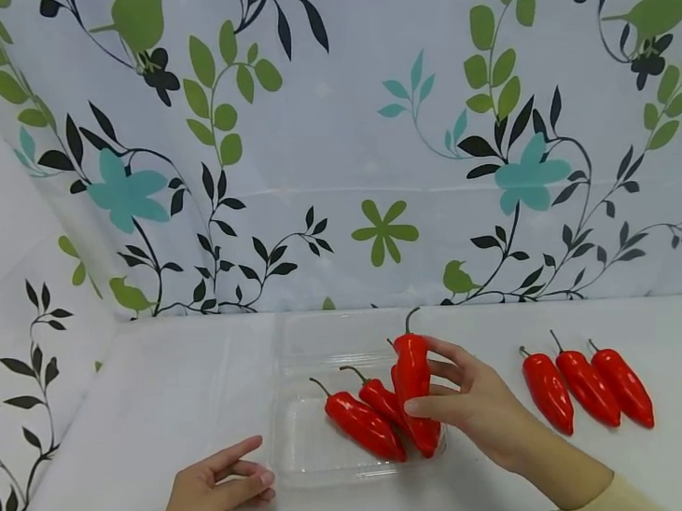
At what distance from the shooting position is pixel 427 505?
48.6cm

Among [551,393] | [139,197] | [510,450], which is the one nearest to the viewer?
[510,450]

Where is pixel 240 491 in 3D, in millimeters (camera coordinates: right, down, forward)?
(-99, 260, 440)

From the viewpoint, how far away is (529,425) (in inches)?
14.45

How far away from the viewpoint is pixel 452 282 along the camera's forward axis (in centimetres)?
73.8

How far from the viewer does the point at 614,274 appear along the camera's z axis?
0.74 meters

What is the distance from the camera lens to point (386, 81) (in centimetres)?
54.5

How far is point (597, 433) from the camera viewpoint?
0.55 m

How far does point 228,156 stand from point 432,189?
28.0 centimetres

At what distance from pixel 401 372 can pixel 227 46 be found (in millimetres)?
443

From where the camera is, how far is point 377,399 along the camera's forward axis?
55.7 cm

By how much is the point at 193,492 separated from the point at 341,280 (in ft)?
1.34

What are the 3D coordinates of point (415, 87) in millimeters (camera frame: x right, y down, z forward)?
(89, -221, 543)

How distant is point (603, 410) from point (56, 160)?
0.80 meters

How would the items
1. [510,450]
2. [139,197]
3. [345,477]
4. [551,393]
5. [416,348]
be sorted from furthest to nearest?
[139,197], [551,393], [345,477], [416,348], [510,450]

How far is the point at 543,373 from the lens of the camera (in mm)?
599

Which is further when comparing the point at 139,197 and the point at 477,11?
the point at 139,197

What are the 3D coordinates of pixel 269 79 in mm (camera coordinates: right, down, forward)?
(-83, -230, 549)

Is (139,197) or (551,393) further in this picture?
(139,197)

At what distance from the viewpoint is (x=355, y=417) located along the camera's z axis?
1.842ft

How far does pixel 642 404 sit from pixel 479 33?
54.9cm

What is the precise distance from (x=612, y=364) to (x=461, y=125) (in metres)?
0.42

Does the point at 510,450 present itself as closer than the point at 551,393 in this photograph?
Yes
